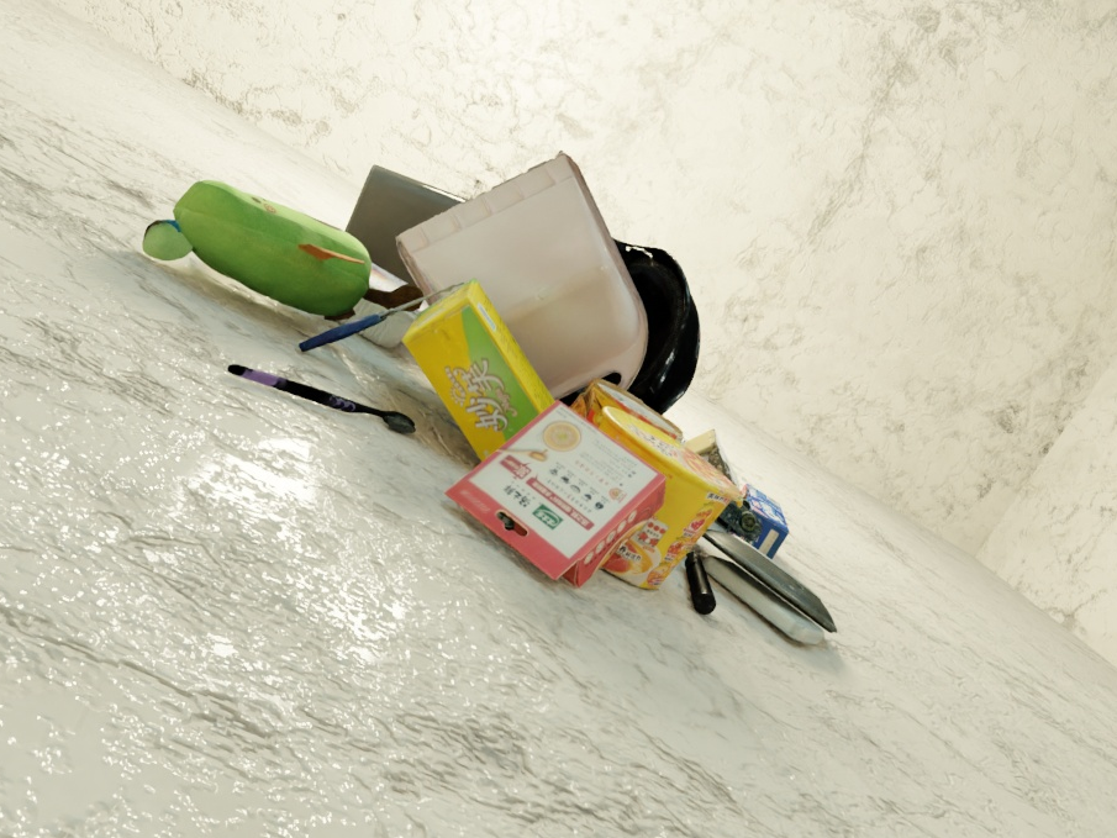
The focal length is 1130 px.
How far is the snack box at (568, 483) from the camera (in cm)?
85.9
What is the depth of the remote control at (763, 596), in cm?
111.9
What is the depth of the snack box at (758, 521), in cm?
142.4
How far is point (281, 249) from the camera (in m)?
1.020
